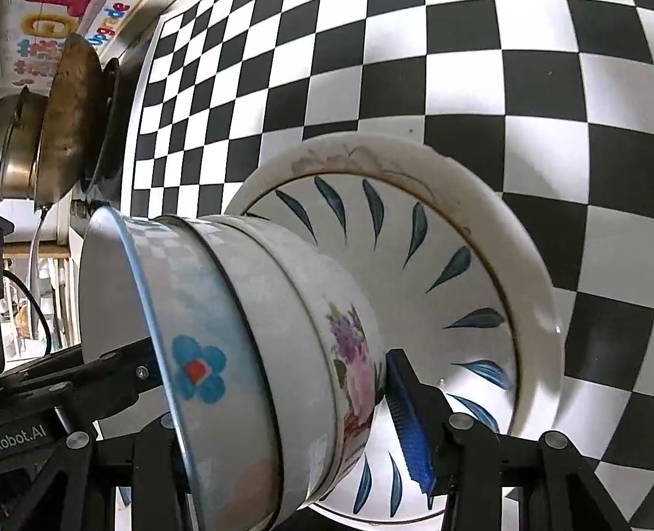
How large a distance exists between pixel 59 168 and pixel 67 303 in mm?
896

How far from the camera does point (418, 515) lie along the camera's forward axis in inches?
5.20

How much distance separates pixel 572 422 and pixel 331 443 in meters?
0.126

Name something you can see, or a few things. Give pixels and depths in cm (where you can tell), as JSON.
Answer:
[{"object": "pan", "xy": [45, 130], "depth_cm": 30.2}, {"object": "larger white plate", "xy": [529, 276]}, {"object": "floral bowl", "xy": [350, 368], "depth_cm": 10.1}, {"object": "top bowl", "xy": [187, 336], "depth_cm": 7.1}, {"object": "blue-leaf plate", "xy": [459, 282]}, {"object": "black-and-white checkered tablecloth", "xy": [535, 64], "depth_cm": 12.6}]

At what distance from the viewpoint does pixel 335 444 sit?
9.4 centimetres

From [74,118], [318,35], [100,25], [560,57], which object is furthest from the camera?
[100,25]

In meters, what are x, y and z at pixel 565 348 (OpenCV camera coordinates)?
(0.116, 0.039, 0.129)

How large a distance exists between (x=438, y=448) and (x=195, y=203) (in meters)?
0.318

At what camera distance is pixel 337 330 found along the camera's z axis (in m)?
0.102

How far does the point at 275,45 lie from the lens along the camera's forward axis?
24.4cm

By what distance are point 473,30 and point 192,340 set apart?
20.5cm

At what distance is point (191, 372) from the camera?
0.068 meters

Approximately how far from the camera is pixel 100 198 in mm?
550

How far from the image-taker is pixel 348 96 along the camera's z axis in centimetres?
20.2

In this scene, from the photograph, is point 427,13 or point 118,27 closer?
point 427,13

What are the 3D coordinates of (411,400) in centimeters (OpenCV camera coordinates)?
(2.7, 4.2, 9.7)

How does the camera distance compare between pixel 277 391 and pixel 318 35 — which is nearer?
pixel 277 391

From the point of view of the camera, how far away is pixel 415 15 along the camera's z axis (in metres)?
0.166
